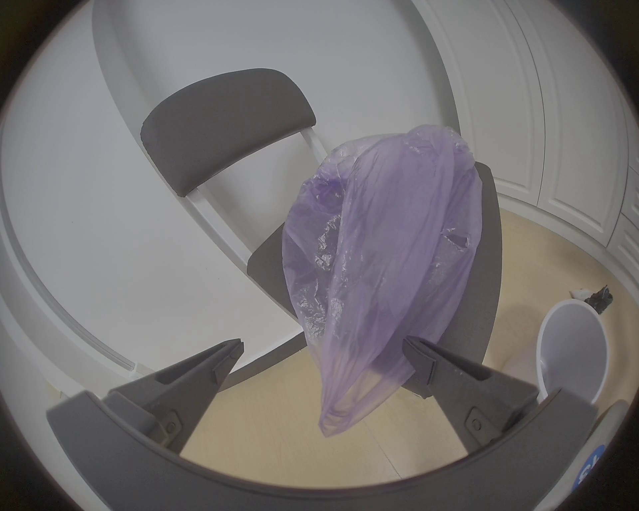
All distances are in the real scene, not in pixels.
1. dist the spot at x=222, y=200 to the spot at x=285, y=103?
~37.6 centimetres
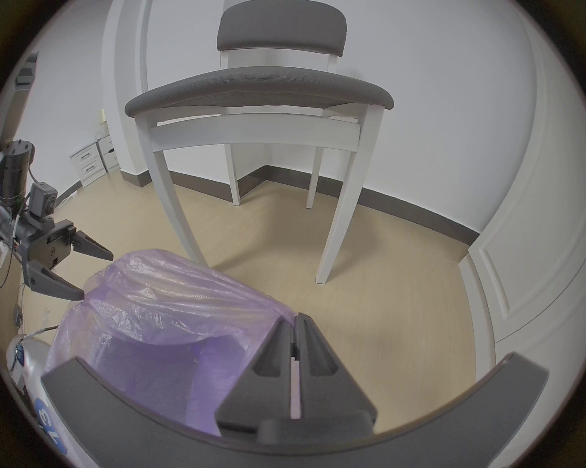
2. dist the spot at x=212, y=218 to the spot at x=185, y=183?
~40.2 centimetres
